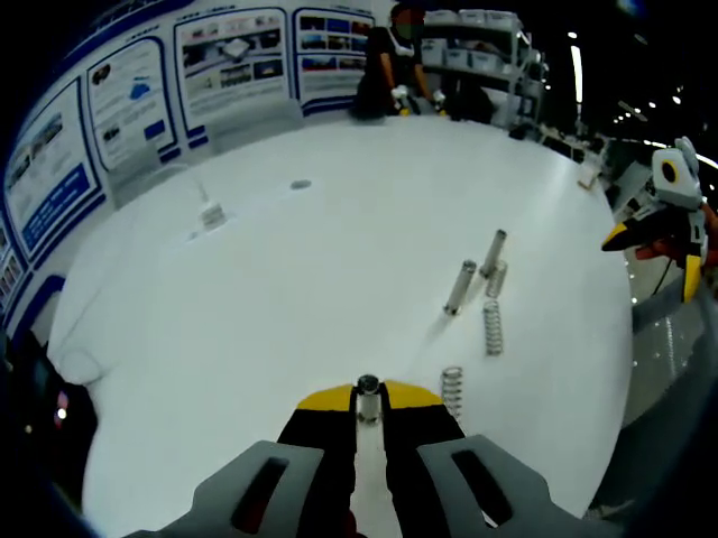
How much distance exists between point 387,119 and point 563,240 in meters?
1.06

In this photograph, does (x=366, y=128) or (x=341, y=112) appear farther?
(x=341, y=112)

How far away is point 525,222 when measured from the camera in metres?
0.33

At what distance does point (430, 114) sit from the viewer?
1.30 m

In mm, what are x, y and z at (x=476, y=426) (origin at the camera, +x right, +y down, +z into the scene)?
(83, 111, 133)

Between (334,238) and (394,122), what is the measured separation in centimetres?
95.1

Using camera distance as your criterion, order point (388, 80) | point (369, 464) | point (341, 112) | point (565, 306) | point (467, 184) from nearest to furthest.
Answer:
point (369, 464), point (565, 306), point (467, 184), point (388, 80), point (341, 112)

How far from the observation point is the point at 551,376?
15.0 cm

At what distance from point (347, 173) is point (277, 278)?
0.29 m

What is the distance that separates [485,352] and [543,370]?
0.212 ft

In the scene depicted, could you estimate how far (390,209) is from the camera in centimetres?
33.8

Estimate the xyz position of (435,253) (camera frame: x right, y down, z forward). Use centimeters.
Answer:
(8.5, -2.4, 26.7)

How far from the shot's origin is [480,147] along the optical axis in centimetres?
68.5

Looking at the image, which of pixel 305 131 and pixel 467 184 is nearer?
pixel 467 184

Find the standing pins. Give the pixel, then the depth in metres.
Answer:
[460,288], 0.183 metres

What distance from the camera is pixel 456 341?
18.7 cm

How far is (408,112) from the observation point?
1179 mm

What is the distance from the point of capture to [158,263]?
0.27 metres
